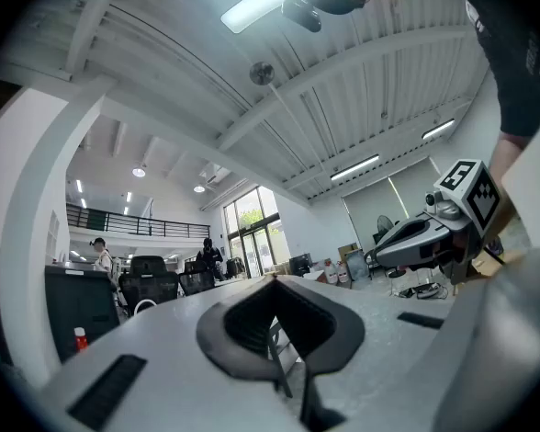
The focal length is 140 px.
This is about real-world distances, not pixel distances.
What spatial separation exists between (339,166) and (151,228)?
777.5cm

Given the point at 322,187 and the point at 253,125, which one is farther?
the point at 322,187

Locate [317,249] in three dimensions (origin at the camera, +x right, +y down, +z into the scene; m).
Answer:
(1.651, 1.188, 4.681)

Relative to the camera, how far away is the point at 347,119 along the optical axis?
70.96 inches

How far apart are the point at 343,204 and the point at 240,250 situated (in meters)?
5.134

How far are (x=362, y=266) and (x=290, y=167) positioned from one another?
3.314m

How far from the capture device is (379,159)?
322.8 centimetres

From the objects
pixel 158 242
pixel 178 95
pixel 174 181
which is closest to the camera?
pixel 178 95

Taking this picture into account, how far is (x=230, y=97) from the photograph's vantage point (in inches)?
47.78

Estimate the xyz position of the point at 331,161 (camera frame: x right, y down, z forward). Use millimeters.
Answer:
(1345, -1195, 2768)

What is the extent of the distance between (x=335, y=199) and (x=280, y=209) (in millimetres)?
2165

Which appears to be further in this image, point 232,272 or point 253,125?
point 232,272

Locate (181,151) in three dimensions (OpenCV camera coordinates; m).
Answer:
(-3.906, -2.797, 5.138)

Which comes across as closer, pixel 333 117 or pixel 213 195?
pixel 333 117

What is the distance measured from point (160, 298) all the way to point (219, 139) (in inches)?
75.70

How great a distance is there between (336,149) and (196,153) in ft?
8.425

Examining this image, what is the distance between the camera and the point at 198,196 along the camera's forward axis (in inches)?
305.93

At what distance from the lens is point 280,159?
2.498m

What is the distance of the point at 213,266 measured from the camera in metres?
2.613

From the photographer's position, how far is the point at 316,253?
468.2 cm

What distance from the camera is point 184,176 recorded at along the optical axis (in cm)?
656.2

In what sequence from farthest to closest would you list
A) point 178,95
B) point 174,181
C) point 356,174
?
point 174,181
point 356,174
point 178,95

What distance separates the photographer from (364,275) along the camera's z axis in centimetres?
331.6
